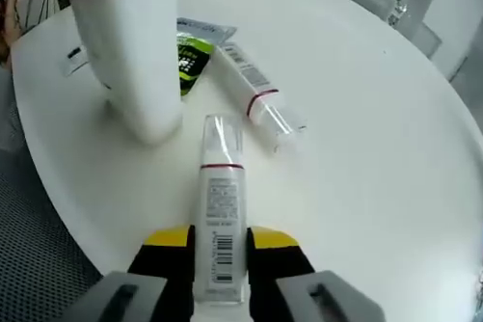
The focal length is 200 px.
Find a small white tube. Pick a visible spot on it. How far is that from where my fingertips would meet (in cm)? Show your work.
Where the fingertips would meet: at (240, 220), depth ≈ 12.8 cm
Small white tube: at (222, 210), depth ≈ 10.2 cm
Forward = object depth - fingertip depth = 10.2 - 12.8 = -2.6 cm
Right of the fingertips ≈ -1.2 cm
Down from the fingertips ≈ -1.7 cm
Distance = √(forward² + right² + down²) = √((-2.6)² + (-1.2)² + (-1.7)²) = 3.3 cm
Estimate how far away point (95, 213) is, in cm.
11.7
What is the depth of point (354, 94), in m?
0.22
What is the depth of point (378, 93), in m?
0.23
